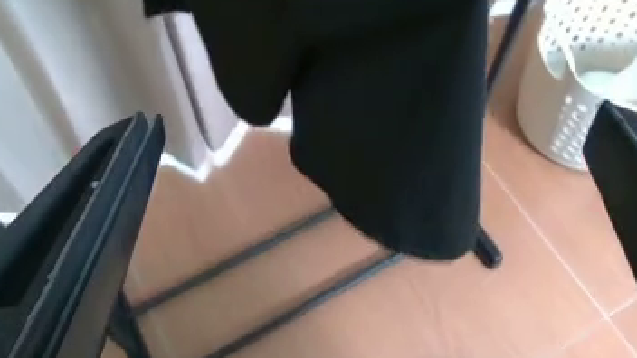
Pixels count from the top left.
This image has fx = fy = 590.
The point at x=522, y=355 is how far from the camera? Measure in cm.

Roughly 121.0cm

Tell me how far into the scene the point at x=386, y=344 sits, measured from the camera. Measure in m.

Roughly 1.230m

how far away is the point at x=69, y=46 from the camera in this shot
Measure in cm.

Roughly 101.1cm

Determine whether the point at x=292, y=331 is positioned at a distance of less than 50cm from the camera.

No

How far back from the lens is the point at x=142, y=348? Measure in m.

Roughly 1.220m

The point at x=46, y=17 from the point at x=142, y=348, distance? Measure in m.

Roughly 0.668m

